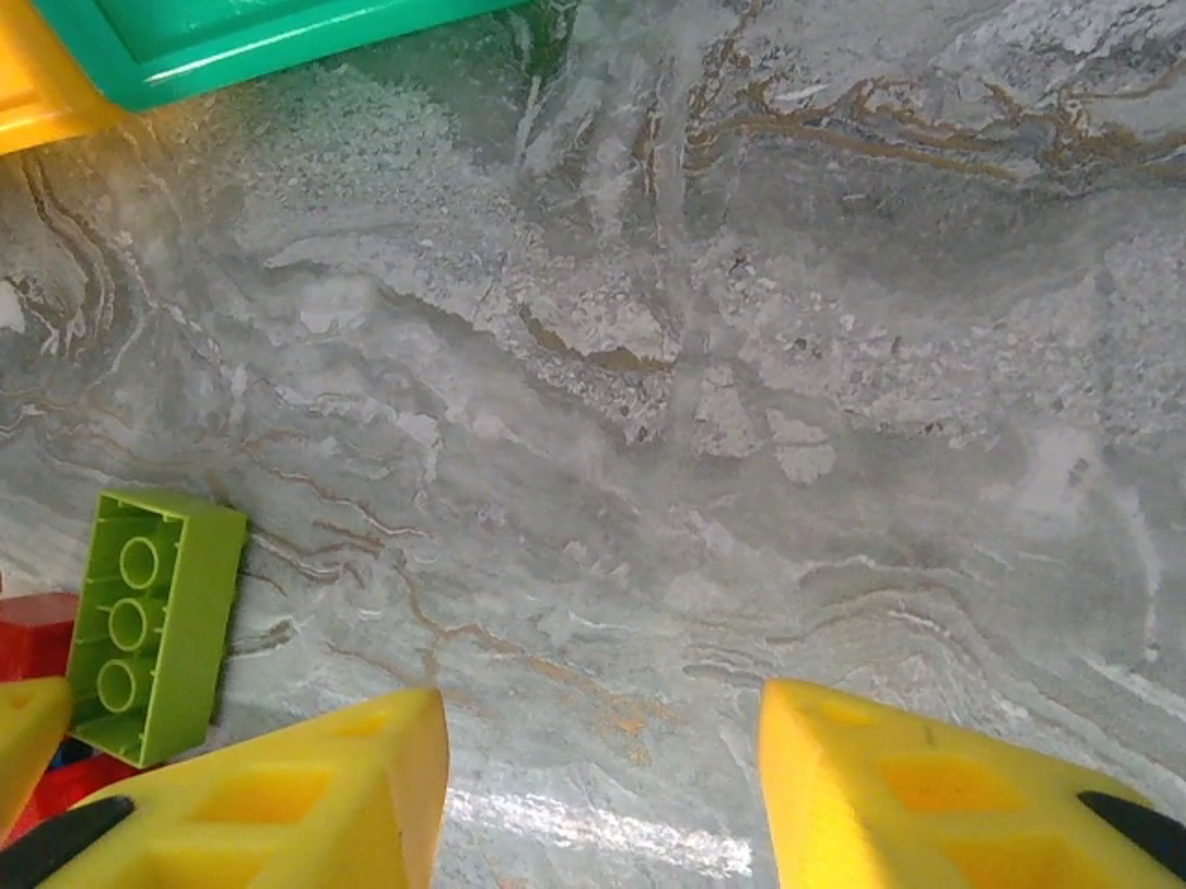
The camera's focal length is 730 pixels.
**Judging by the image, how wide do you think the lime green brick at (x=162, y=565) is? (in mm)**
approx. 37 mm

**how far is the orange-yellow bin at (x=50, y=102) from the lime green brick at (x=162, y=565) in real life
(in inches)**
approx. 4.7 in

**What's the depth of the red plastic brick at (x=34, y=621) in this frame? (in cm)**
approx. 18.6 cm

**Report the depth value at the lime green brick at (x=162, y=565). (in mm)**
approx. 181 mm

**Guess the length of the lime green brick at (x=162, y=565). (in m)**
approx. 0.067 m

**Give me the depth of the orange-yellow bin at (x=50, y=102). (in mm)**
approx. 179 mm

